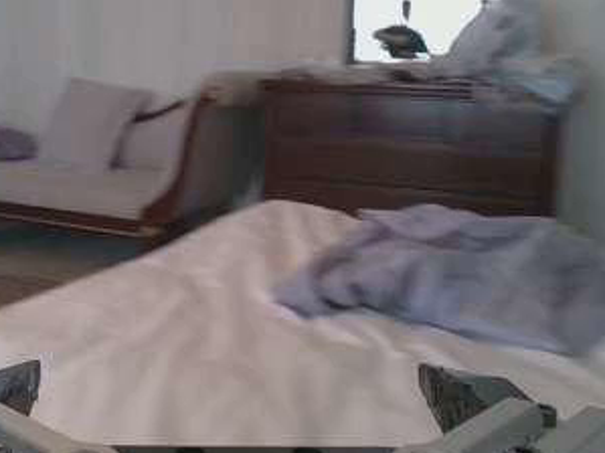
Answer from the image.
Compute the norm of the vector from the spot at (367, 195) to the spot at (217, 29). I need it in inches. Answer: Somewhere around 47.9 in.
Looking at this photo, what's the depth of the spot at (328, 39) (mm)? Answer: Roughly 3605 mm.
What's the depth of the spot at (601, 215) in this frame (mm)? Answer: Around 3367 mm.
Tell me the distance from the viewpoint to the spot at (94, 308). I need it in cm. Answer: It's 102.6 cm away.
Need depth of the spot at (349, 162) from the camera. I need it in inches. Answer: I'd estimate 125.5 in.
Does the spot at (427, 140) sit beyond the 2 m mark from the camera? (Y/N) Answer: Y.
